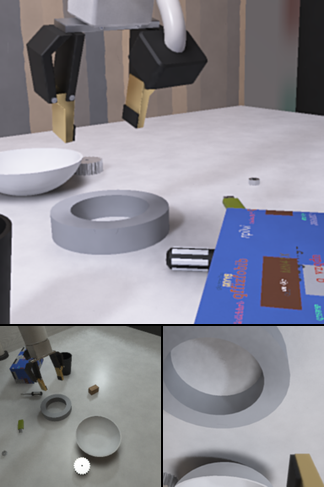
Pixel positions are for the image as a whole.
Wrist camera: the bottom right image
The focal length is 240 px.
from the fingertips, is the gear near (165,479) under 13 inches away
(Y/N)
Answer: Y.
